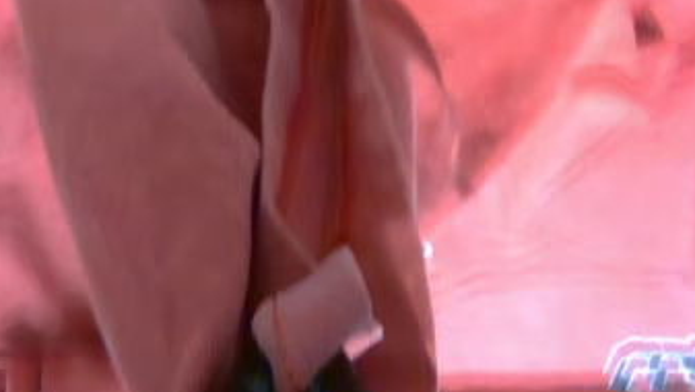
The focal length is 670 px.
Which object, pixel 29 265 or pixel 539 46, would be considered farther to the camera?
pixel 539 46

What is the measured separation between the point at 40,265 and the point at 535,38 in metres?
0.184

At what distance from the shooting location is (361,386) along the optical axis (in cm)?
7.8

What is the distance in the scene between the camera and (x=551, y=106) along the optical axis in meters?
0.244

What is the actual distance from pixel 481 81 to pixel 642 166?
0.274ft

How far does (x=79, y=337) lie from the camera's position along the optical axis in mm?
224

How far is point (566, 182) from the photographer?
0.871 ft

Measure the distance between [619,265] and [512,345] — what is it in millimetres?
55

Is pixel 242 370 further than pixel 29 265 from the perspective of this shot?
No

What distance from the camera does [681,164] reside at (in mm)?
277

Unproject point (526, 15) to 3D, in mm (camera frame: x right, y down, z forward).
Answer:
(61, -62, 231)

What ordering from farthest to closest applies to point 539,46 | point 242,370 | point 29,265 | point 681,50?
1. point 681,50
2. point 539,46
3. point 29,265
4. point 242,370

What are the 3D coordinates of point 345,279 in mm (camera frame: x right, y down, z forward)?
(-1, 12, 100)

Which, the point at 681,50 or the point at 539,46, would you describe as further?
the point at 681,50

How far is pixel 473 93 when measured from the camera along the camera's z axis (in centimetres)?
23.5

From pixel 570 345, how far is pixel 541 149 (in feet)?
0.313

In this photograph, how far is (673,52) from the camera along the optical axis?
10.12 inches

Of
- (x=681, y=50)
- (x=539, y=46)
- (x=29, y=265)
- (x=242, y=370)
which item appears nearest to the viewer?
(x=242, y=370)

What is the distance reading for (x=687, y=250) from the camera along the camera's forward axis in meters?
0.296

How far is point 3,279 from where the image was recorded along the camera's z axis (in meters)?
0.212

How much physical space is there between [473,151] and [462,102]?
0.061 feet

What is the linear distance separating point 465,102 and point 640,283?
4.84 inches

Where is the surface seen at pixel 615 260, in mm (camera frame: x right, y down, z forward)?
(109, 26, 287)
